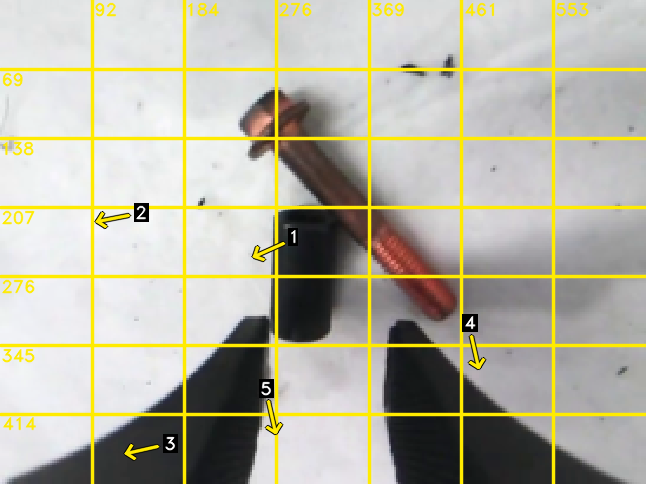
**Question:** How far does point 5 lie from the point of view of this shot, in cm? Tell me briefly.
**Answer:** About 17.0 centimeters from the camera.

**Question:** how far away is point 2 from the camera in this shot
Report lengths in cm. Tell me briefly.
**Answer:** Point 2 sits about 17.1 centimeters away.

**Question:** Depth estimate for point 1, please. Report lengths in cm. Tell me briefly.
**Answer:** It's roughly 15.4 centimeters from the lens.

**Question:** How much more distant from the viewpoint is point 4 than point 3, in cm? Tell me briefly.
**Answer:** 7.7 centimeters behind.

